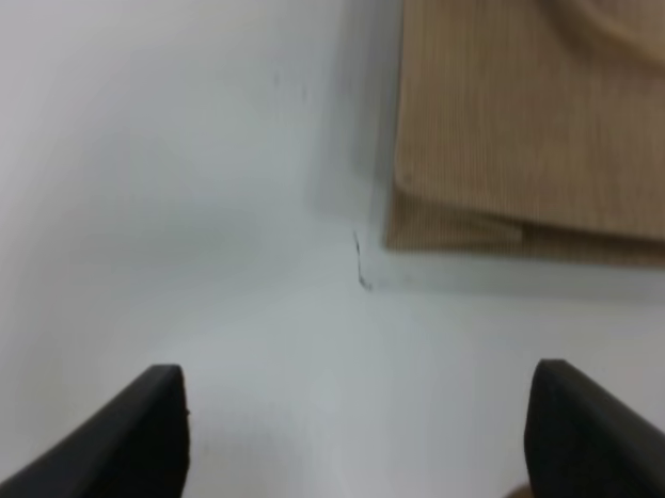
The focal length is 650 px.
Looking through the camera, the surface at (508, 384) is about 38.1 cm away.
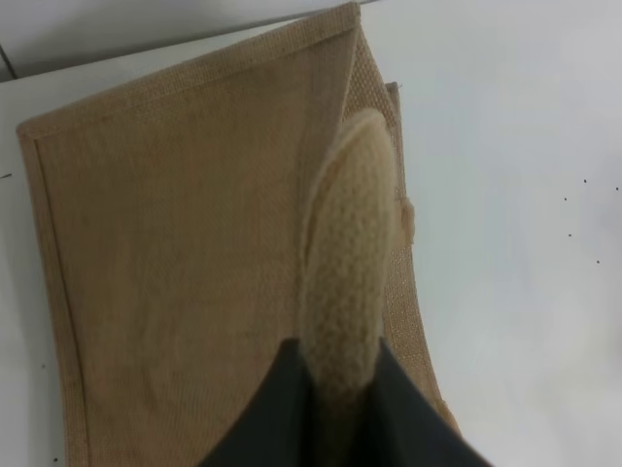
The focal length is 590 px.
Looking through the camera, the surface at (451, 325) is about 32.2 cm away.
